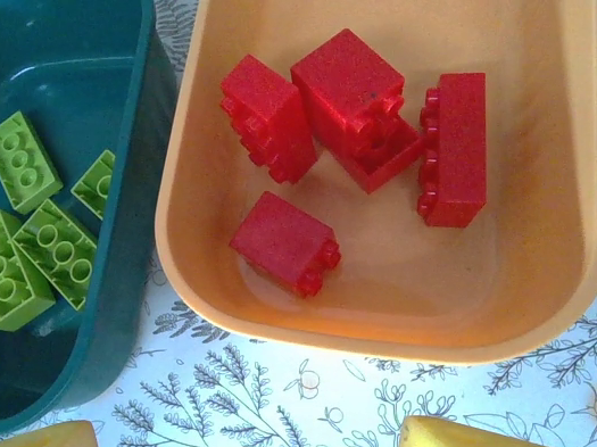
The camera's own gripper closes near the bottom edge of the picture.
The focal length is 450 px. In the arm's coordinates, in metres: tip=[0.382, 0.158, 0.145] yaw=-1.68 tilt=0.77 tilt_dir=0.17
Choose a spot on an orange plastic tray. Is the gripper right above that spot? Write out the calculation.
Orange plastic tray: pixel (376, 342)
Going straight down, the gripper lands at: (314, 423)
Error right in the picture ≈ 0.030 m
Error up in the picture ≈ 0.028 m
Picture right, in the arm's axes = (cos(yaw), sin(yaw)) = (cos(-1.68), sin(-1.68)) = (-0.109, -0.994)
Picture up, in the arm's axes = (-sin(yaw), cos(yaw)) = (0.994, -0.109)
Move = error right × picture right + error up × picture up = 0.030 × (-0.109, -0.994) + 0.028 × (0.994, -0.109) = (0.025, -0.033) m
New position = tip + move = (0.382, 0.158) + (0.025, -0.033) = (0.407, 0.125) m
Distance to move = √(0.025² + (-0.033)²) = 0.041 m
Lined up (within 0.02 m)? 0.041 ≥ 0.02, so no
